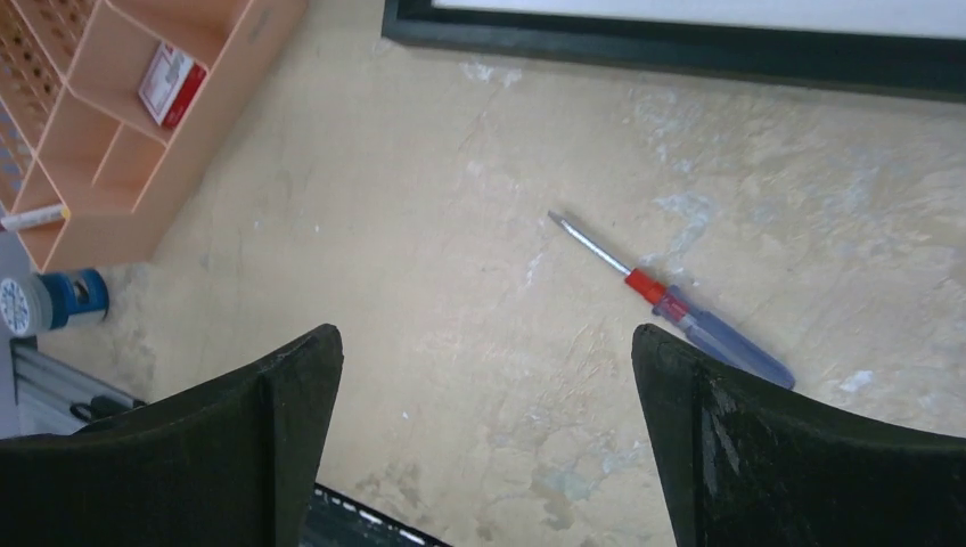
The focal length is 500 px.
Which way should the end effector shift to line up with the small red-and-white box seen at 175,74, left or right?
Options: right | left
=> left
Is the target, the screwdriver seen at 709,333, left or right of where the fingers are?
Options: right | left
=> right
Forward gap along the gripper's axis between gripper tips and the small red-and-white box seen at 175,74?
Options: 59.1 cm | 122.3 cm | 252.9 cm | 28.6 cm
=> 28.6 cm
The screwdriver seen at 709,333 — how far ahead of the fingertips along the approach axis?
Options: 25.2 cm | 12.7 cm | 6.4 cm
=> 6.4 cm
